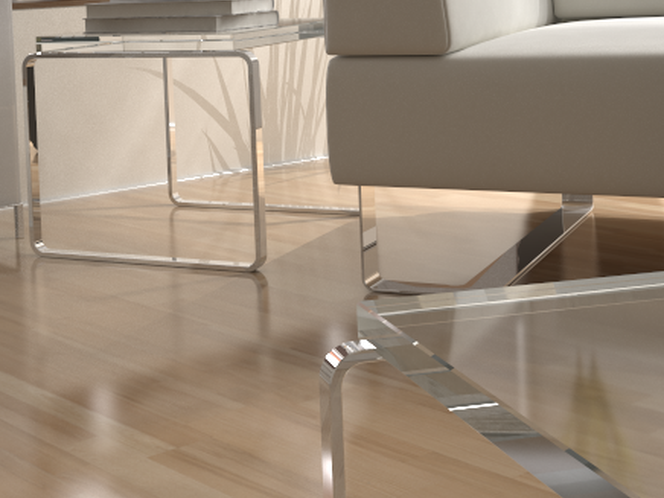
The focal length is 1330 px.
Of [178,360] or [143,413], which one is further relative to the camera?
[178,360]

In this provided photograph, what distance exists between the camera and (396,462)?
142cm

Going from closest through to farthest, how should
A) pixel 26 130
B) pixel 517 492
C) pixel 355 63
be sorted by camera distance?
pixel 517 492
pixel 355 63
pixel 26 130

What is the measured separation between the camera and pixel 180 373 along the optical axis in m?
1.72

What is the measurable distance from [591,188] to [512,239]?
0.66 metres

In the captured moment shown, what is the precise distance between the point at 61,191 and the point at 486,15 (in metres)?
1.33

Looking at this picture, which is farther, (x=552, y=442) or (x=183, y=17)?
(x=183, y=17)

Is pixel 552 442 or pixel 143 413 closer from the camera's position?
pixel 552 442

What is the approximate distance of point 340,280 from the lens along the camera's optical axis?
2192 millimetres

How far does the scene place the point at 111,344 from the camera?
1.86 m

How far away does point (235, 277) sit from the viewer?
223 centimetres

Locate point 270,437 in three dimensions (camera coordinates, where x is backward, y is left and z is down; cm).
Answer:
(-150, 7, 20)

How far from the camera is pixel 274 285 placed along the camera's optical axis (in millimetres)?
2171

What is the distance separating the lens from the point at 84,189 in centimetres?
305

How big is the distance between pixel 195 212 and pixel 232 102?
0.57 metres

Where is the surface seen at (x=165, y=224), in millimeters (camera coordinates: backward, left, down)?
(-2692, 334, -48)

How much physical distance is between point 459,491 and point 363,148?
0.68 metres

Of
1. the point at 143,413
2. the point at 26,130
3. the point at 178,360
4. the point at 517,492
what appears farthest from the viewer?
the point at 26,130

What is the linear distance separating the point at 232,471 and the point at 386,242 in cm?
111

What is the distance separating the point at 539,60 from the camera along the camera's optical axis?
1.81 metres

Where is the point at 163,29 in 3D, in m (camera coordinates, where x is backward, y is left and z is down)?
(-2.31, 0.29, -0.38)

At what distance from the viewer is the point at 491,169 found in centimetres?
186

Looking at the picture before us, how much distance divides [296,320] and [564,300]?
3.15ft
